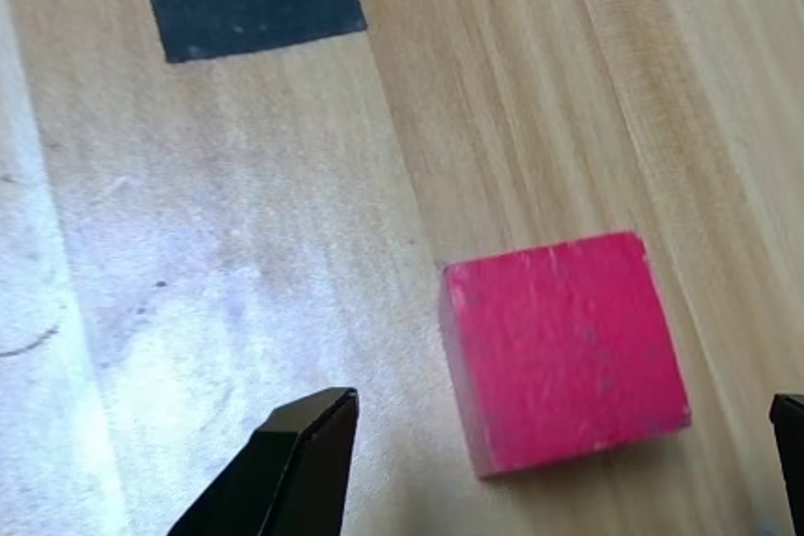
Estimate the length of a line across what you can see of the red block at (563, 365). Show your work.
True size: about 3.9 cm
Edges: (535, 248), (585, 452)
Size in the image = sqrt((585 - 535)^2 + (452 - 248)^2) = 210 px
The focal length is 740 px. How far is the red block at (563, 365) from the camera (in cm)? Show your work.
Depth = focal length * true size / size in the image = 740 * 3.9 / 210 = 13.7 cm
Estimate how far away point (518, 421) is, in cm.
13.3
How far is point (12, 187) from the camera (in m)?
0.168
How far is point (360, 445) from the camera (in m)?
0.168
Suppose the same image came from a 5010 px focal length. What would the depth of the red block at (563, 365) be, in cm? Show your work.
Depth = focal length * true size / size in the image = 5010 * 3.9 / 210 = 93.0 cm
